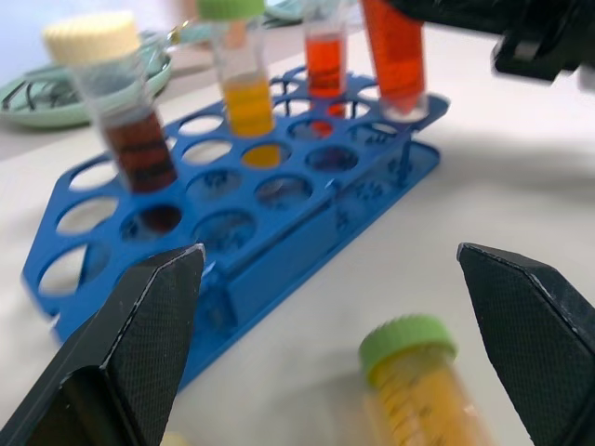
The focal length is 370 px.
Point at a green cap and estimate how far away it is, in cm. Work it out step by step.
Pixel: (403, 334)
Opposite edges: (359, 355), (448, 331)
Size in the image = sqrt((448 - 359)**2 + (355 - 331)**2) = 92 px
Actual size ~ 3.2 cm
Distance from the camera = focal length * actual size / size in the image = 370 * 3.2 / 92 = 12.9 cm
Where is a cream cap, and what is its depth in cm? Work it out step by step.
Pixel: (98, 37)
Opposite edges: (47, 47), (136, 30)
Size in the image = sqrt((136 - 47)**2 + (47 - 30)**2) = 91 px
Actual size ~ 3.3 cm
Distance from the camera = focal length * actual size / size in the image = 370 * 3.3 / 91 = 13.4 cm
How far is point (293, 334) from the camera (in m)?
0.16
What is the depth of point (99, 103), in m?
0.15
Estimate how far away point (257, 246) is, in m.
0.15
